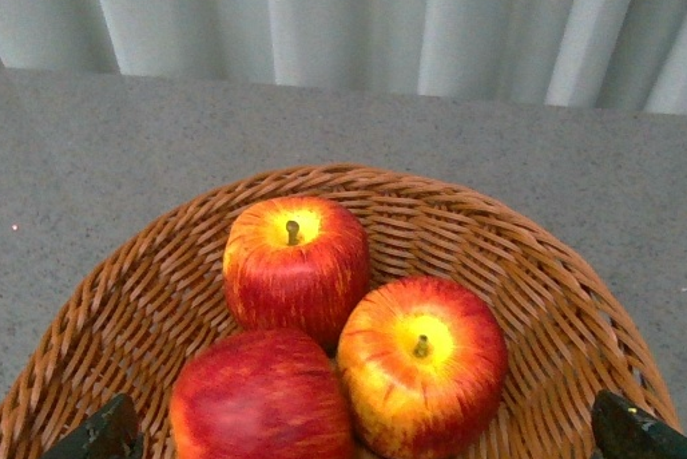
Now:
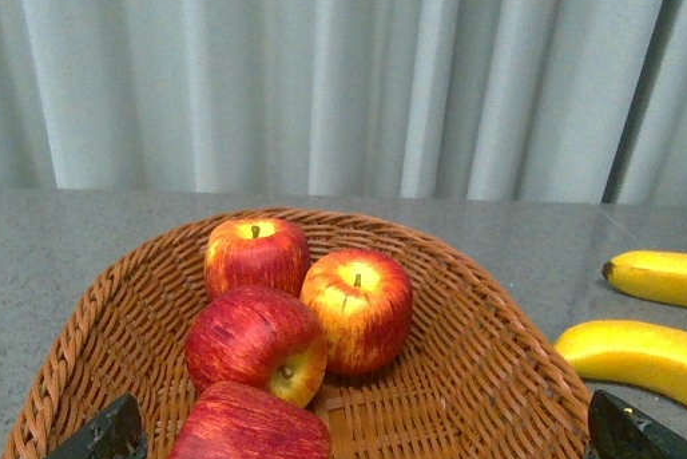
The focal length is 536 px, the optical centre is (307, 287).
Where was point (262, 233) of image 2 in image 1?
[301, 234]
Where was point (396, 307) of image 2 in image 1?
[469, 408]
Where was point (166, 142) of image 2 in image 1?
[242, 17]
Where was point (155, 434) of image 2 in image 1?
out of view
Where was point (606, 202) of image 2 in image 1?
out of view
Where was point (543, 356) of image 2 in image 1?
out of view
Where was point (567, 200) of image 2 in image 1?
out of view
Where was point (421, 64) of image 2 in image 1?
out of view
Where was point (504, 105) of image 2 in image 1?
out of view
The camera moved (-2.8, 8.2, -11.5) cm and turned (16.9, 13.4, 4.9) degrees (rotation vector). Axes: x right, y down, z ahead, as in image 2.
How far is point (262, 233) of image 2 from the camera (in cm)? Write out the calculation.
Same point in image 1: (301, 234)
Lens distortion: small
With the camera's turn undone = (301, 234) rotated by (-16.9, -13.4, -4.9) degrees = (173, 401)
Shift in y = 401 - 233 = 168 px
Pixels from centre = 401 - 287 = 114 px
Depth = (focal length × move down - pixels from centre × move ahead) / shift = (536 × 8.2 - 114 × (-11.5)) / 168 = (4395.2 - (-1311)) / 168 = 5706.2 / 168 = 34.0 cm
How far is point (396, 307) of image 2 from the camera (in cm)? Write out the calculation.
Same point in image 1: (469, 408)
Lens distortion: small
With the camera's turn undone = (469, 408) rotated by (-16.9, -13.4, -4.9) degrees = (366, 571)
Shift in y = 571 - 307 = 264 px
Pixels from centre = 571 - 287 = 284 px
Depth = (focal length × move down - pixels from centre × move ahead) / shift = (536 × 8.2 - 284 × (-11.5)) / 264 = (4395.2 - (-3266)) / 264 = 7661.2 / 264 = 29.0 cm
